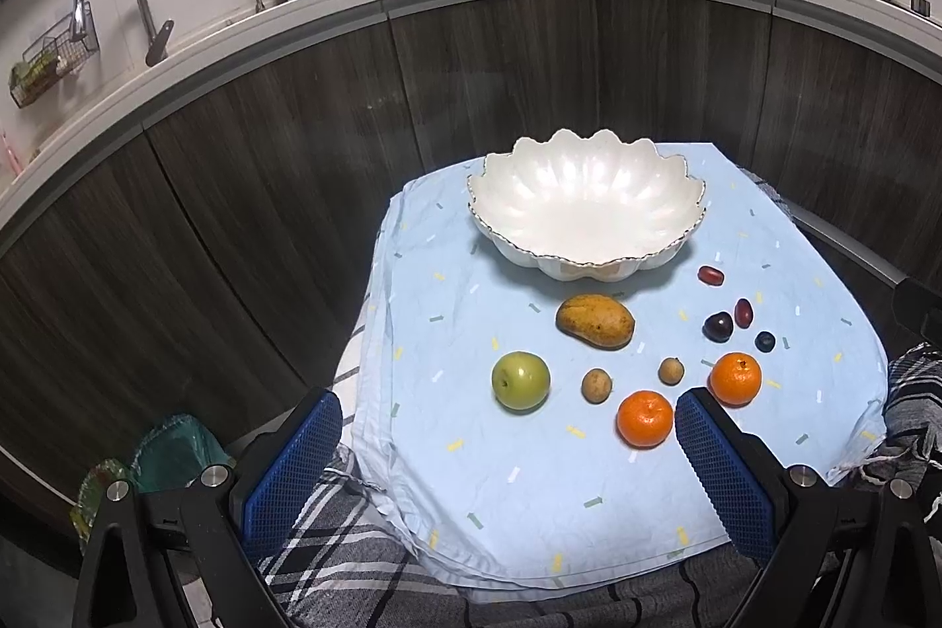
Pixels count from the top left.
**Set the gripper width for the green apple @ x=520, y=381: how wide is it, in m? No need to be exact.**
Just about 0.05 m.

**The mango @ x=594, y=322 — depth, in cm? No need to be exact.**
Its depth is about 36 cm.

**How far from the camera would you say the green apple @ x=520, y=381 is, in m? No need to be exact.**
I'd estimate 0.31 m.

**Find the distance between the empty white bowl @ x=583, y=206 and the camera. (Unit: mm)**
Roughly 527 mm.

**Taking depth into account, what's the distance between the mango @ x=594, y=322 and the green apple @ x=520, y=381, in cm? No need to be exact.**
About 9 cm, straight-line.

